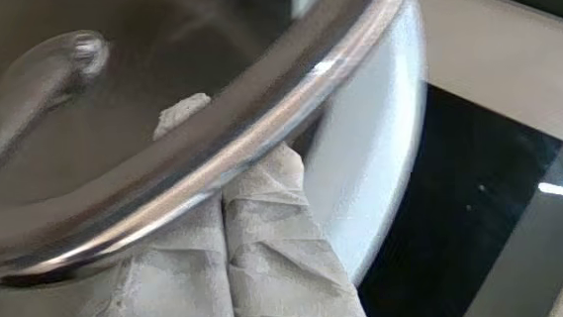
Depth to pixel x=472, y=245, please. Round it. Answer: About 31 cm
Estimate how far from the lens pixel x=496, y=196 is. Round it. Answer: About 32 cm
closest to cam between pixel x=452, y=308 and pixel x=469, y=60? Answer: Pixel x=452, y=308
